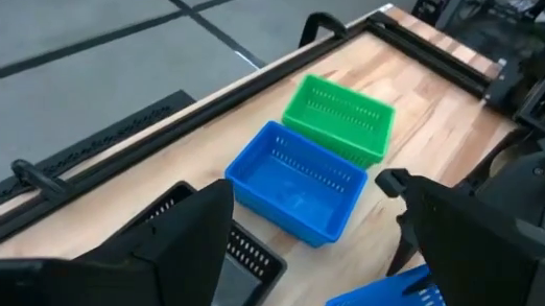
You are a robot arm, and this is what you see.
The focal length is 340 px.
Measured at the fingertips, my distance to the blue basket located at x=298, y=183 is 37.8 centimetres.
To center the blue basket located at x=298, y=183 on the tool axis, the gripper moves 0.2 centimetres to the right and 17.6 centimetres down.
